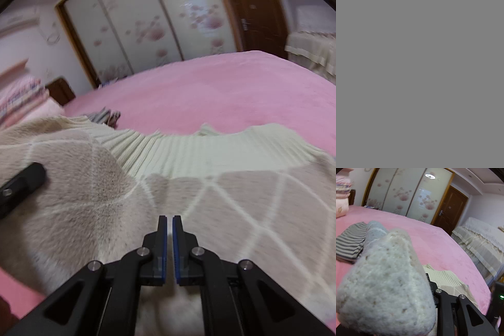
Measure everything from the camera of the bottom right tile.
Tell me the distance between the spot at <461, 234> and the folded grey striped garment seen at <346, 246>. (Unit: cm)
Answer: 192
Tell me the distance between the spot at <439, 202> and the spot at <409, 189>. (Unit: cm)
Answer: 86
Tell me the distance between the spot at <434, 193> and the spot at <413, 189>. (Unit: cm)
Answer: 58
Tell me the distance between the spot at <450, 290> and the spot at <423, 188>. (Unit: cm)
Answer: 225
